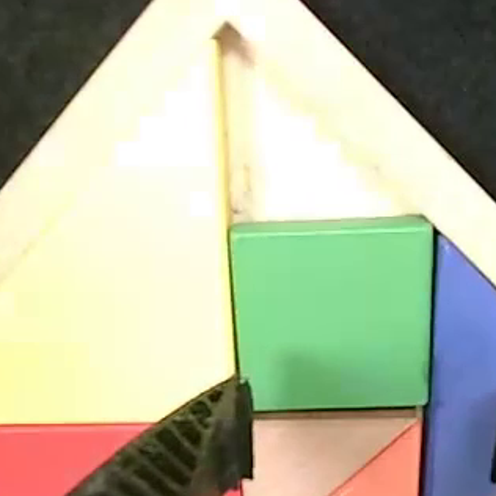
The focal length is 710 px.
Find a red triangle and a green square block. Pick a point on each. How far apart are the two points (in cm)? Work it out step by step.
Red triangle: at (18, 466), depth ≈ 14.7 cm
Green square block: at (328, 310), depth ≈ 13.6 cm
Offset in the image plane ≈ 7.1 cm
Depth offset = 14.7 − 13.6 = 1.1 cm
Distance = √(offset in the image plane² + depth offset²) = √(7.1² + 1.1²) = 7.2 cm
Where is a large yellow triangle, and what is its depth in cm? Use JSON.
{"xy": [112, 317], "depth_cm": 13.6}
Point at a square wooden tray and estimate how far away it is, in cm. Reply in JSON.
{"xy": [49, 176], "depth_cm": 12.7}
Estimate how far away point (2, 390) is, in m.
0.142
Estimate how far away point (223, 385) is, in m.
0.125
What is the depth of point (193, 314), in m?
0.137
